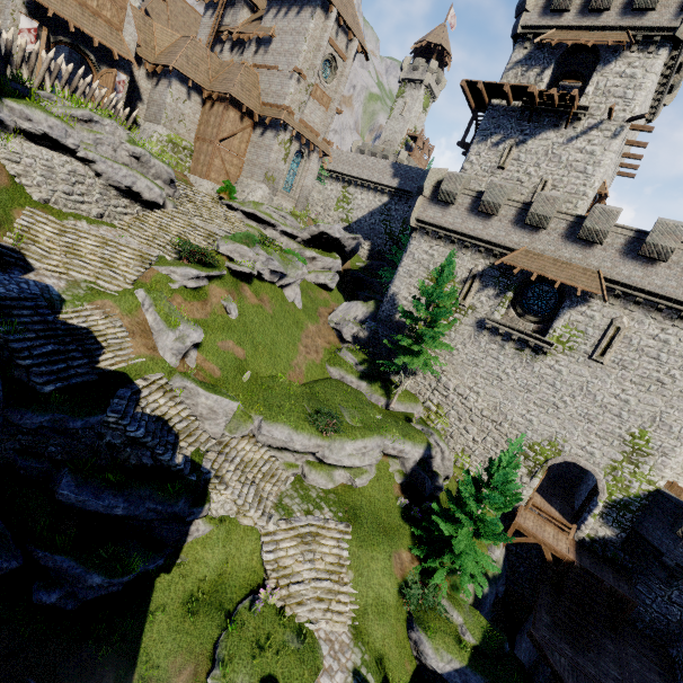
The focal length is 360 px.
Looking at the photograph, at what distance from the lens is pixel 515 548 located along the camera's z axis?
2234cm

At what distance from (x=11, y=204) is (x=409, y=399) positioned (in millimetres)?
23737

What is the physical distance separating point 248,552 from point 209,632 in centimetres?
285

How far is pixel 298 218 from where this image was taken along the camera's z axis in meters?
34.8

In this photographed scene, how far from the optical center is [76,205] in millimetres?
18876

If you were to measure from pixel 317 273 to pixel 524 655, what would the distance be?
28.4 metres

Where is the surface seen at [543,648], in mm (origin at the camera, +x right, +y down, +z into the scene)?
(8772, 13338, 15589)

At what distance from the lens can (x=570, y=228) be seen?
21.4 meters

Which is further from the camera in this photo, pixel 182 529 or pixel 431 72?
pixel 431 72

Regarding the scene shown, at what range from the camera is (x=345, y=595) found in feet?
48.8

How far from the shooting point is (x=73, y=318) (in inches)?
562

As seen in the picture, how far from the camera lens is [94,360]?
1392 centimetres

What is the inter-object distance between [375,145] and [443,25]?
2374cm

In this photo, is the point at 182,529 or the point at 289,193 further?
the point at 289,193

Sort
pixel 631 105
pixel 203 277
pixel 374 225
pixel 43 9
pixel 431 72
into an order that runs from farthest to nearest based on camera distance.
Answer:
pixel 431 72, pixel 374 225, pixel 631 105, pixel 43 9, pixel 203 277

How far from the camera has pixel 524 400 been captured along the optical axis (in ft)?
75.3

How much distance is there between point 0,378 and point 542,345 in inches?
992

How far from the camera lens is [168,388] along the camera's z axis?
613 inches

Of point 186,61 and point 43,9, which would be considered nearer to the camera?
point 43,9

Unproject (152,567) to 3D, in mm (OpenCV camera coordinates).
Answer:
(-6534, 7816, 12240)

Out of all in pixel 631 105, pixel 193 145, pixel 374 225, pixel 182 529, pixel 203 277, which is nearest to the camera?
pixel 182 529

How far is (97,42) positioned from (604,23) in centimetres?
3323

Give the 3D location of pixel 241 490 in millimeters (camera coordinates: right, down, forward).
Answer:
(-4288, 6410, 15300)
